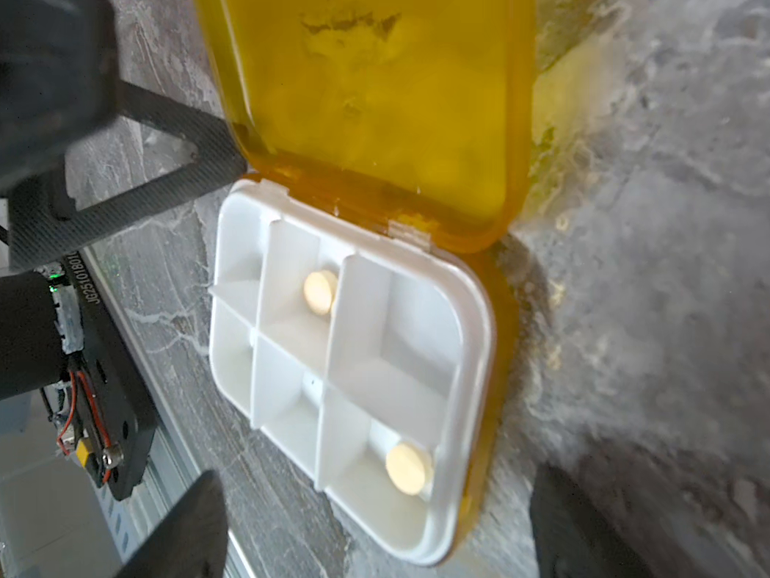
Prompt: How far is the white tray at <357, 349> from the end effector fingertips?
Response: approx. 32 mm

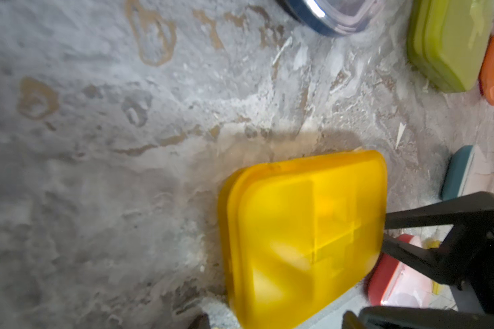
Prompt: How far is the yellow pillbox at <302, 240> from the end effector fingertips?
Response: approx. 36 mm

